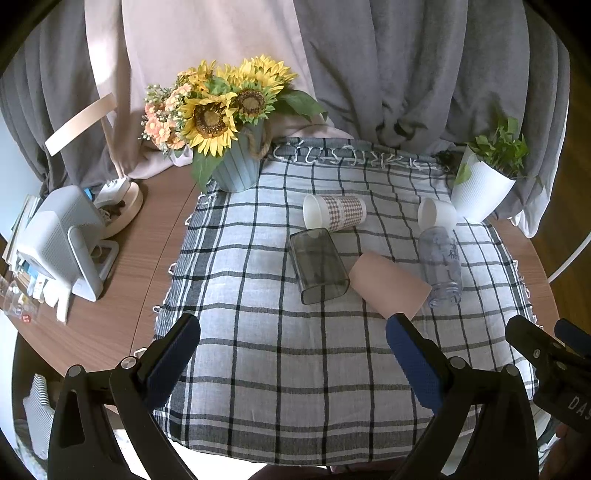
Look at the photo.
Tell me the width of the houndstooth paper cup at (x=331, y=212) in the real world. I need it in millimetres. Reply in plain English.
A gripper closing on the houndstooth paper cup at (x=331, y=212) needs an opening of about 57 millimetres.

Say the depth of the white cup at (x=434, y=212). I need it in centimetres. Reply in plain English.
The white cup at (x=434, y=212) has a depth from the camera of 34.8 centimetres.

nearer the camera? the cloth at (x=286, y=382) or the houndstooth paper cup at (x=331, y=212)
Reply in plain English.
Of the two, the cloth at (x=286, y=382) and the houndstooth paper cup at (x=331, y=212), the one nearest the camera is the cloth.

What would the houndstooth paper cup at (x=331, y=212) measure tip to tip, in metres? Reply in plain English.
The real-world length of the houndstooth paper cup at (x=331, y=212) comes to approximately 0.108 metres.

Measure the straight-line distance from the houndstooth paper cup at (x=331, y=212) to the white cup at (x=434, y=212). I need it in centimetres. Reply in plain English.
The Euclidean distance from the houndstooth paper cup at (x=331, y=212) to the white cup at (x=434, y=212) measures 19.6 centimetres.

